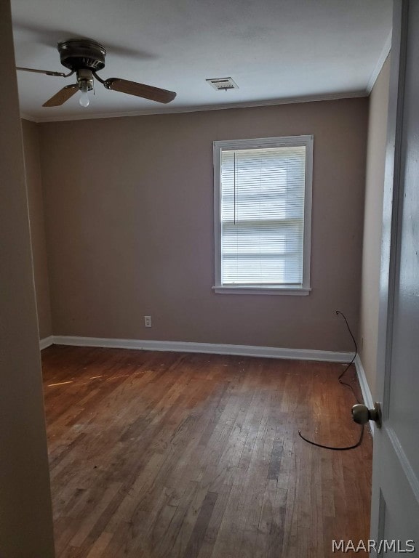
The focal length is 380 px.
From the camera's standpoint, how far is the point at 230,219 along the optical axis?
3.98 m

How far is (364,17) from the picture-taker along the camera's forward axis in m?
2.09

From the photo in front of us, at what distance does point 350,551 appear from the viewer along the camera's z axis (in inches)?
66.1

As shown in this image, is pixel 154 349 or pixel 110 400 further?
pixel 154 349

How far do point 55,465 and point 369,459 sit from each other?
190 centimetres

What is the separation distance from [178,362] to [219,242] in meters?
1.34

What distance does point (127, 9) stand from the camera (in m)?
1.99

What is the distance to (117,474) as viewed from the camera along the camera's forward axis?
2221mm

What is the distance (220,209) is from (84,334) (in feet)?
7.28

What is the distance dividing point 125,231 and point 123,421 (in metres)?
2.17

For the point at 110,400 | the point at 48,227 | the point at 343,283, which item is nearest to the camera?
the point at 110,400

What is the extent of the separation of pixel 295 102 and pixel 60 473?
3.60m

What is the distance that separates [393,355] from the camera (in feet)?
3.09

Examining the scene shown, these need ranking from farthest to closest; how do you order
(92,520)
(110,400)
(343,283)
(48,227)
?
(48,227), (343,283), (110,400), (92,520)

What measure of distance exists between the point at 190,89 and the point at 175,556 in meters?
3.27

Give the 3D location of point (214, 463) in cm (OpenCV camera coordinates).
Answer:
(3, 112, 231)

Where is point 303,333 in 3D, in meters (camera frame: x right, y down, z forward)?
(0.98, 0.56, 3.97)

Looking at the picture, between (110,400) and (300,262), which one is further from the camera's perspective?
(300,262)

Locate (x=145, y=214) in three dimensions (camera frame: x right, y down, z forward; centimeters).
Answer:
(-71, -71, 419)

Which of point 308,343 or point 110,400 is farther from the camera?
point 308,343

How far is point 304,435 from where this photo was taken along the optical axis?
2.61 m

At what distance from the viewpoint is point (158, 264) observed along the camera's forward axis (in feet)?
13.9

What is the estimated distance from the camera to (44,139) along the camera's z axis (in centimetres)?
435
